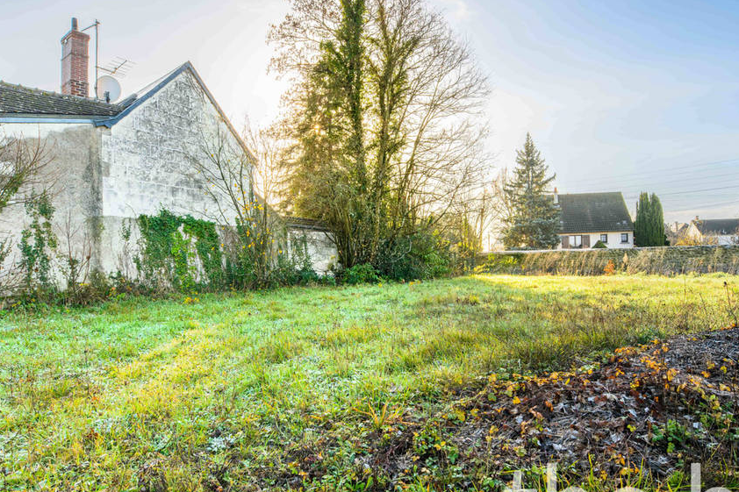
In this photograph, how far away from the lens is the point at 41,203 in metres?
10.6

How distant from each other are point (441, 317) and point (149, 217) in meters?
9.69

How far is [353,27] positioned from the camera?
49.4 ft

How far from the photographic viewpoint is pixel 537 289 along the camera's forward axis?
9.97 metres

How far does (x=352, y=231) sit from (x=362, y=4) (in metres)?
7.91

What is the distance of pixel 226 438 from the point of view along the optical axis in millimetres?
2795

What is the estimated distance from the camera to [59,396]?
12.4ft

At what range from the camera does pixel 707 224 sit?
5874 centimetres

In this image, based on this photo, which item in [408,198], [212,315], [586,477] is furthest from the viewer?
[408,198]

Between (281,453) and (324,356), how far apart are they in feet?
6.64

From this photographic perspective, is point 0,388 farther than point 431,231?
No

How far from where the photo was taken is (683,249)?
14257 millimetres

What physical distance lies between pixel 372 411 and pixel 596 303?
5419mm

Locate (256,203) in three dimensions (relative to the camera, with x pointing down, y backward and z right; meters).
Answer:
(-1.27, -12.81, -3.33)

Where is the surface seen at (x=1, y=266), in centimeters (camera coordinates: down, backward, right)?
(47, -992, -831)

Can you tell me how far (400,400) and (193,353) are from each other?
2899mm

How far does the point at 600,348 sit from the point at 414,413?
7.76 ft

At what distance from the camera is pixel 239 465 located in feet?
7.99

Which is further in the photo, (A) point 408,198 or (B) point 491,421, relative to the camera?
(A) point 408,198

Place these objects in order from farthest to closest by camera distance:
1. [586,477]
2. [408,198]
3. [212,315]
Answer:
1. [408,198]
2. [212,315]
3. [586,477]

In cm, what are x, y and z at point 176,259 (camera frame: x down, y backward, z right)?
(40, -1262, -560)

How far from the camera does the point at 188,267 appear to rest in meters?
12.8

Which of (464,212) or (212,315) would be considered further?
(464,212)
